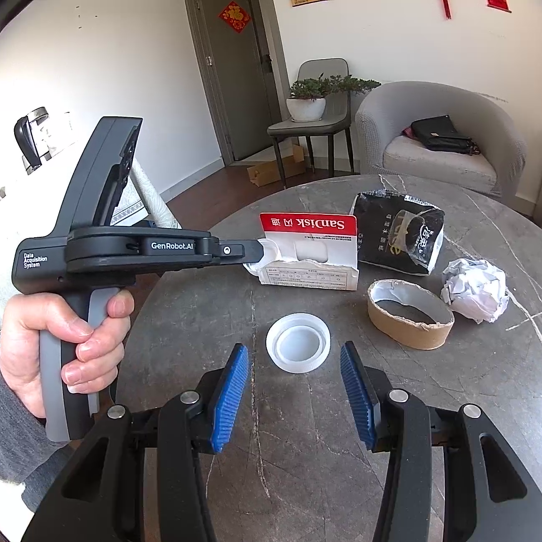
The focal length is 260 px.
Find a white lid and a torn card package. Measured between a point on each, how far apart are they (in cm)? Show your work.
White lid: at (298, 342), depth ≈ 16.4 cm
Torn card package: at (309, 250), depth ≈ 20.7 cm
Difference across the image ≈ 6.5 cm
Depth difference = 20.7 - 16.4 = 4.3 cm
Total distance = √(difference across the image² + depth difference²) = √(6.5² + 4.3²) = 7.8 cm
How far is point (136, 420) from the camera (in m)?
0.07
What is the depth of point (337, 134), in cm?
150.1
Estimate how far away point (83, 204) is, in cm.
9.6
